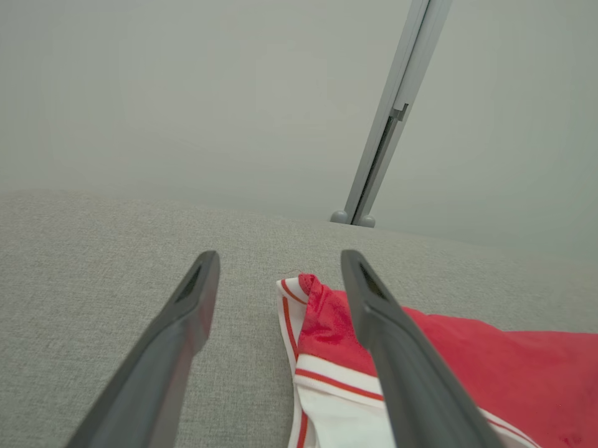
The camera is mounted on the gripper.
Operator: Find the garment and give the pixel.
Robot: (511,373)
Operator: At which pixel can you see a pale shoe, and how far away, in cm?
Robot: No pale shoe visible.
